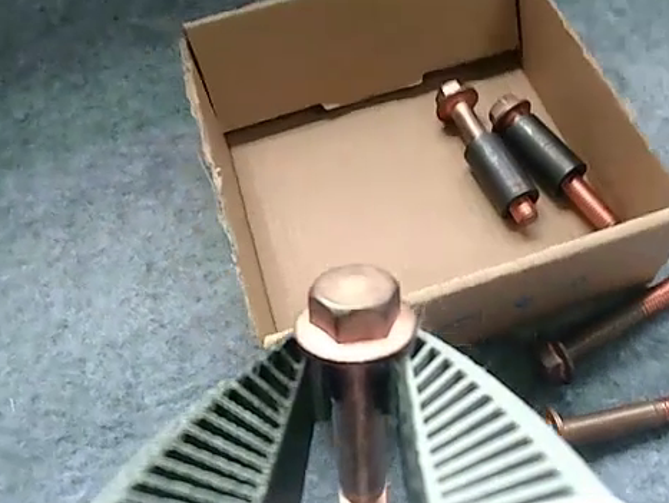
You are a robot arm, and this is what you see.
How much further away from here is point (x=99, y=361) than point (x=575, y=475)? 182 mm
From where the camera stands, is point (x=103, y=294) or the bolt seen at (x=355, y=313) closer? the bolt seen at (x=355, y=313)
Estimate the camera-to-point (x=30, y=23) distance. 373 mm
